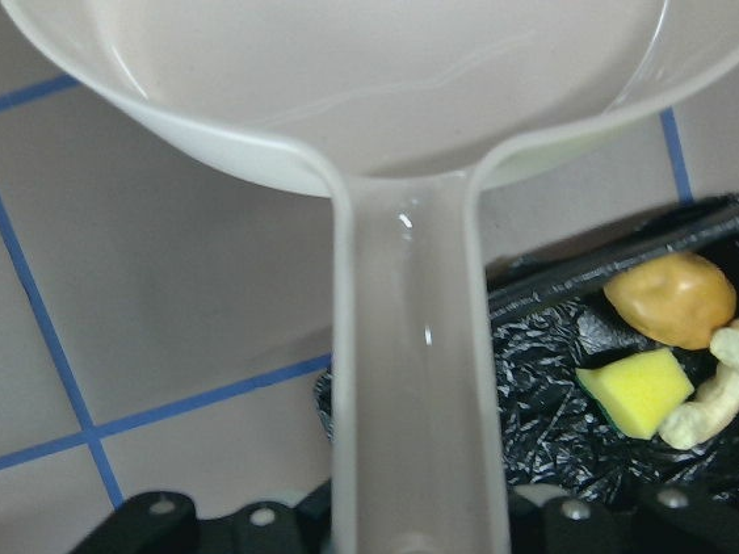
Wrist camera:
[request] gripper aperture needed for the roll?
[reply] 2.7 inches
